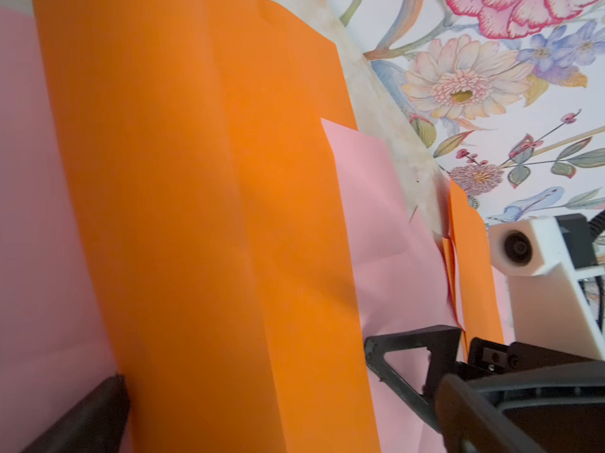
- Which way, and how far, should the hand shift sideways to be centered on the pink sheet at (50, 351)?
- 6.5 cm left
